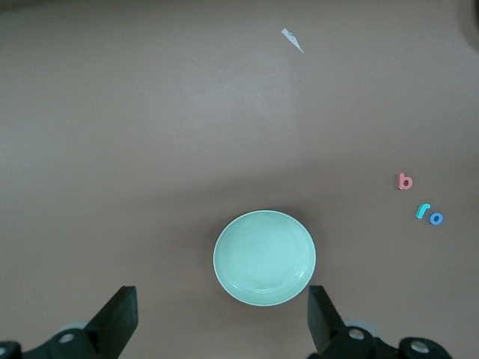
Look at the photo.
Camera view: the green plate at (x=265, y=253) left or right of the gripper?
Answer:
Going by the photo, right.
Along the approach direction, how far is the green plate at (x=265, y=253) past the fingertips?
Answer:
Approx. 403 millimetres.
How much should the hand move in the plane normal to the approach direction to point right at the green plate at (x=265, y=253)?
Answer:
The gripper should go 56 millimetres right and 115 millimetres down.
